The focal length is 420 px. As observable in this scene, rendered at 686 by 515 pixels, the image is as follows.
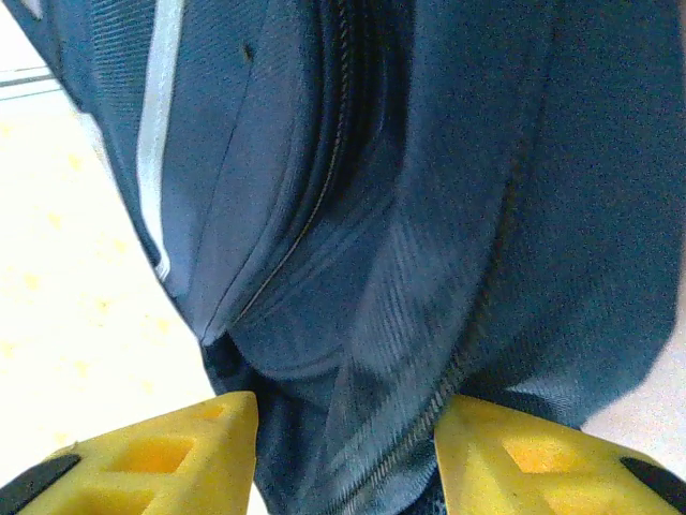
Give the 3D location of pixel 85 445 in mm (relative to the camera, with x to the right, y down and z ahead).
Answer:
(-42, 31, 67)

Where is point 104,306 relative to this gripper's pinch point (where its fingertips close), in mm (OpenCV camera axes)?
(-370, 44, 540)

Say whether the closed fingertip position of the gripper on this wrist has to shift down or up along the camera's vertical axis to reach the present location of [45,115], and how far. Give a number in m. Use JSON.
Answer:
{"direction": "up", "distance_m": 0.244}

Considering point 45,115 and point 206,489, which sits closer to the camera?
point 206,489

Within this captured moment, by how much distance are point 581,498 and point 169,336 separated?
2.311 ft

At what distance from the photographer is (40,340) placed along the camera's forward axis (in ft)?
1.918

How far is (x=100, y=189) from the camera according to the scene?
652 mm

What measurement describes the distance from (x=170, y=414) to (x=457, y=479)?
5.5 centimetres

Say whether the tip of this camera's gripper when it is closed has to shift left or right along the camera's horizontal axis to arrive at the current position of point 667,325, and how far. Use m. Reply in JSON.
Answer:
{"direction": "right", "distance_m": 0.069}

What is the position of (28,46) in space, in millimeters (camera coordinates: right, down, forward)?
(-428, -278, 558)

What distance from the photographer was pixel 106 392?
619 millimetres

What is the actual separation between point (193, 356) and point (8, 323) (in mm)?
255

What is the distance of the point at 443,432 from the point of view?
8.4 cm

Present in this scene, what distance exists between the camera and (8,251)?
580 mm

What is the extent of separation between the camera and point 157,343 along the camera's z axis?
0.666m

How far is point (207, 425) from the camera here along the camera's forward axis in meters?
0.074

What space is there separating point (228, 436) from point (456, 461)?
0.137ft

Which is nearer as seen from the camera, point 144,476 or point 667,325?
point 144,476

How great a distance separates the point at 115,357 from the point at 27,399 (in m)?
0.114

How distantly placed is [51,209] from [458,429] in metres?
0.712

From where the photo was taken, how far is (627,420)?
11.2cm

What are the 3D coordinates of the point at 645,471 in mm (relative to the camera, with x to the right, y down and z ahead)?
(43, 31, 60)

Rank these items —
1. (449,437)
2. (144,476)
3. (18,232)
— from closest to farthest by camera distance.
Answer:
(144,476)
(449,437)
(18,232)

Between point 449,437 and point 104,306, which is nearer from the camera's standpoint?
point 449,437

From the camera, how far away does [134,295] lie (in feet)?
2.157

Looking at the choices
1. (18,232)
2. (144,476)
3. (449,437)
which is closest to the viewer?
(144,476)

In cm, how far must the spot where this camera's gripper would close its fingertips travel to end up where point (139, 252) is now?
66.8
